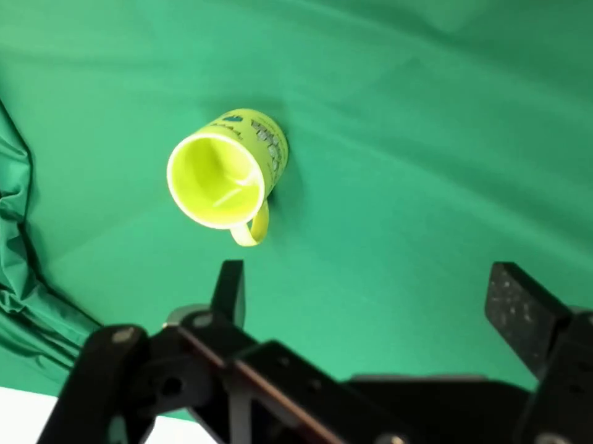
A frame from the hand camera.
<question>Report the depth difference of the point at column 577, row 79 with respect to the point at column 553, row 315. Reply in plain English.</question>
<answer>Something like 24.7 centimetres.</answer>
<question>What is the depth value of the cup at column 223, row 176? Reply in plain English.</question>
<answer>It's roughly 46.7 centimetres from the lens.</answer>
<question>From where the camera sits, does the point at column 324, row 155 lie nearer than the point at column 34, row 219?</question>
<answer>yes</answer>
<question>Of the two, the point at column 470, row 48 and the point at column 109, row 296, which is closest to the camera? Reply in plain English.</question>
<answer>The point at column 470, row 48, it seems.</answer>
